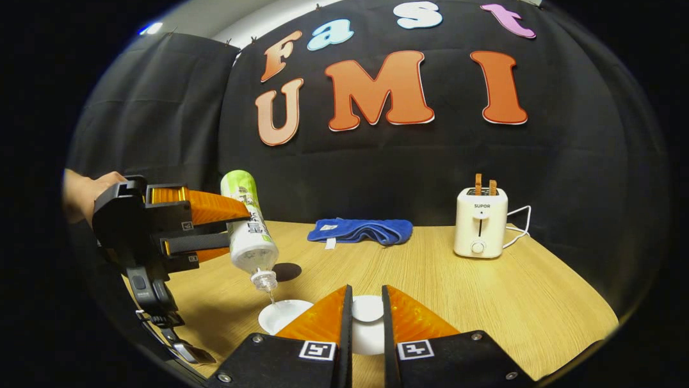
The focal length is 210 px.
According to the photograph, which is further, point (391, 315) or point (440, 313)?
point (440, 313)

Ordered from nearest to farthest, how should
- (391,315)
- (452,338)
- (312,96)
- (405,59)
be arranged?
(452,338) → (391,315) → (405,59) → (312,96)

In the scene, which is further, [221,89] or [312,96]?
[221,89]

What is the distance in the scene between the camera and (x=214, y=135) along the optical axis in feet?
3.103

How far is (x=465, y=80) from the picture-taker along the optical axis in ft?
1.379

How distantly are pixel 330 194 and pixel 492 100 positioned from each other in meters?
0.645

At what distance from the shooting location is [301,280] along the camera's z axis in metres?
0.388

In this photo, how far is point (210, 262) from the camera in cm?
48.0

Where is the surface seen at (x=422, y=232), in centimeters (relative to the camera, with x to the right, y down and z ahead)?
(24.1, 13.5, 59.4)

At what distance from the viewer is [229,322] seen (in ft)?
0.747

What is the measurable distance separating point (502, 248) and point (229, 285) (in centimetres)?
62.8

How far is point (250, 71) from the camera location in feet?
2.827

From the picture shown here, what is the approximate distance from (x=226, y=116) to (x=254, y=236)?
1.088 m

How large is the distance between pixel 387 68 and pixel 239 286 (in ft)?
2.593

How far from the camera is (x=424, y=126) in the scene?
529 mm

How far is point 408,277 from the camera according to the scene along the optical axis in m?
0.352

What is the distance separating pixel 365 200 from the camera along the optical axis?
688mm

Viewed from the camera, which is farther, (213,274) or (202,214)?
(213,274)

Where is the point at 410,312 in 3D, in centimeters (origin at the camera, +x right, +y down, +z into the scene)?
(3.7, 8.0, 9.8)

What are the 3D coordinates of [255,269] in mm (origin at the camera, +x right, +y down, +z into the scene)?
(-109, 101, 212)

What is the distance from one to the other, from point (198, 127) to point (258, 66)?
1.619 ft

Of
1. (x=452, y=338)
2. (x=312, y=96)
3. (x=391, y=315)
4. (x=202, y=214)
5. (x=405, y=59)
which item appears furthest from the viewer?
(x=312, y=96)

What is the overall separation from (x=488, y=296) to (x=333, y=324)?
0.926 ft
